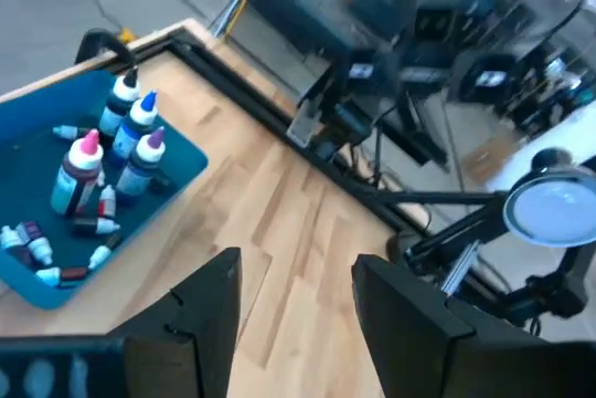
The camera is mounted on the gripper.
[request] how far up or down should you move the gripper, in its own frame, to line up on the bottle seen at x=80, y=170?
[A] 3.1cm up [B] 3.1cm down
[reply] [B]
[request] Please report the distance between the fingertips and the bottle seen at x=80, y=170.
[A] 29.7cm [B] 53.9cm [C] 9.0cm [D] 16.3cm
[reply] [A]
